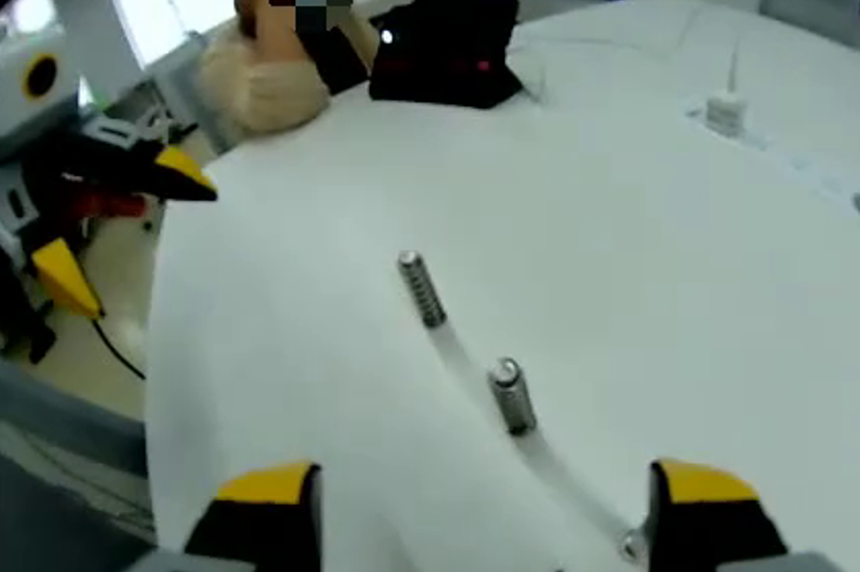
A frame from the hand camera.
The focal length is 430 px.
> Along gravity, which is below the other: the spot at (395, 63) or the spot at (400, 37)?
the spot at (395, 63)
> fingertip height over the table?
~77 mm
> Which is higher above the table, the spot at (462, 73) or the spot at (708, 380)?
the spot at (462, 73)
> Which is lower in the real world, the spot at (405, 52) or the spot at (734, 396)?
the spot at (734, 396)
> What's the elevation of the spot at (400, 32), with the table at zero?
~84 mm
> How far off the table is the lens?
~208 mm
